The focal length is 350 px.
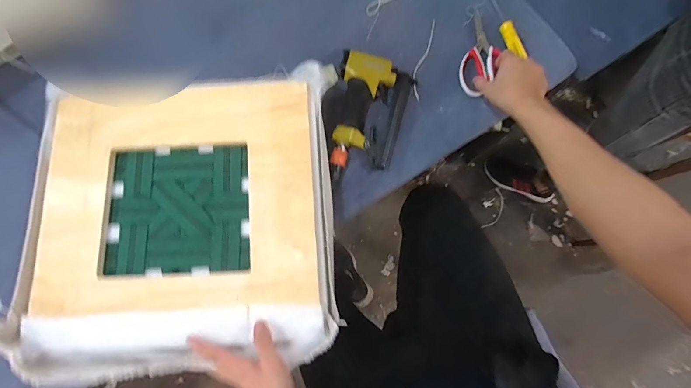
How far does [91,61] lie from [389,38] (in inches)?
20.81

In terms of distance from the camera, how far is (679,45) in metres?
0.595

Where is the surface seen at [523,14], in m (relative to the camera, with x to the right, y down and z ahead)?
(0.350, -0.353, 0.680)

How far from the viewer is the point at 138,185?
1.854 ft

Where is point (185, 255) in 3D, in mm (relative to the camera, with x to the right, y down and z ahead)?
(-251, 96, 541)

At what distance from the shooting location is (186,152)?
0.571 m

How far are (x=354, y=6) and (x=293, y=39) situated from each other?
0.460ft

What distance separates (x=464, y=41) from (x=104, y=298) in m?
0.755

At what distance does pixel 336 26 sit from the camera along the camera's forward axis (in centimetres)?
70.2

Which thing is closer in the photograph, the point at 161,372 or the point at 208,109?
the point at 161,372

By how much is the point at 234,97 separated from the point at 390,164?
29.1cm

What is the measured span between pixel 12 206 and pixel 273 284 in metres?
0.587

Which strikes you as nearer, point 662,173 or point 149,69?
point 149,69

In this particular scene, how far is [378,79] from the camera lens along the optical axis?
63.3 centimetres

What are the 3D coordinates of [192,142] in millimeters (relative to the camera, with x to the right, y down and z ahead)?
(-254, -86, 573)

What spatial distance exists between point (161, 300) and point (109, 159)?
0.245m

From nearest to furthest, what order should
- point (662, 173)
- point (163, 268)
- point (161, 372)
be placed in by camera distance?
1. point (161, 372)
2. point (163, 268)
3. point (662, 173)

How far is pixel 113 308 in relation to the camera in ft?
1.676

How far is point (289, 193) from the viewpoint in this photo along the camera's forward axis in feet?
1.750

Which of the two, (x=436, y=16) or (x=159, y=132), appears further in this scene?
(x=436, y=16)

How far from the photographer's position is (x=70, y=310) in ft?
1.687

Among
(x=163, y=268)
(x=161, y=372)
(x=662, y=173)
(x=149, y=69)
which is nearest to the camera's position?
(x=161, y=372)

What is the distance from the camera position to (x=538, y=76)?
0.556 meters
